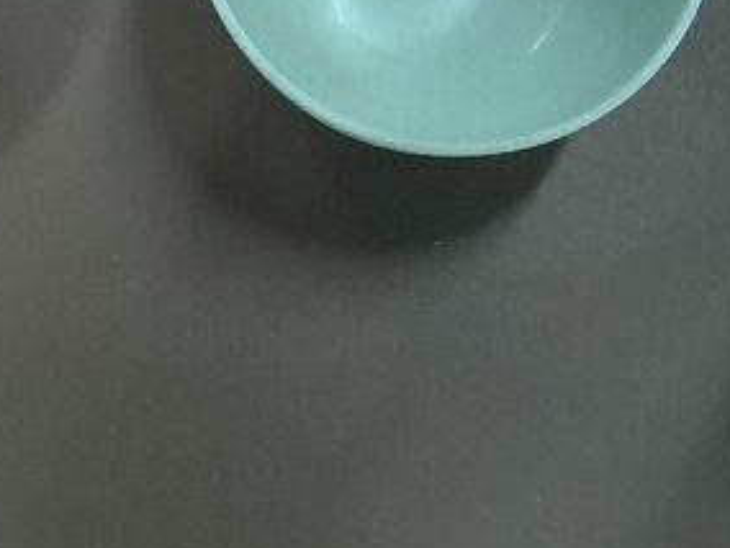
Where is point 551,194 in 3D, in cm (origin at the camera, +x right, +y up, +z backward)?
(5.4, 2.4, -35.7)

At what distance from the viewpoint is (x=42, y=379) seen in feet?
1.10

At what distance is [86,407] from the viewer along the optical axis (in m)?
0.34

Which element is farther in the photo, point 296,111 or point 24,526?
point 296,111

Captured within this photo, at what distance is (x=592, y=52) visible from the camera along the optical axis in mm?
326

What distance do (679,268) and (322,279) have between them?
104mm

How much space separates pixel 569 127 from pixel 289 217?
0.09 meters

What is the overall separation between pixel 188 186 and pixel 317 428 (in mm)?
79

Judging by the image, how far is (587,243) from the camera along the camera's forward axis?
14.02 inches

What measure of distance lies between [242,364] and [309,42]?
0.307 feet

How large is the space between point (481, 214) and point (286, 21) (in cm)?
8.1

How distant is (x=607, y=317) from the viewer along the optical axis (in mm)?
354

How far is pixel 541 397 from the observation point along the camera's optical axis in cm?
34.9

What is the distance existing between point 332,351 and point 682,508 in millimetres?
107

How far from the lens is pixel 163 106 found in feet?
1.14

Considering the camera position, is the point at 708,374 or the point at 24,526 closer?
the point at 24,526

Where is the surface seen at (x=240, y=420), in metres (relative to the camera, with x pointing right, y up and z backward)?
(-0.036, -0.042, -0.339)

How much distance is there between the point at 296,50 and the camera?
0.32 meters

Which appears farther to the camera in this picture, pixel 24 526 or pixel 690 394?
pixel 690 394

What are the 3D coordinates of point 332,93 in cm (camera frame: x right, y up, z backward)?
(-0.9, 4.9, -32.1)

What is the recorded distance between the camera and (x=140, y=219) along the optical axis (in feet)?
1.12
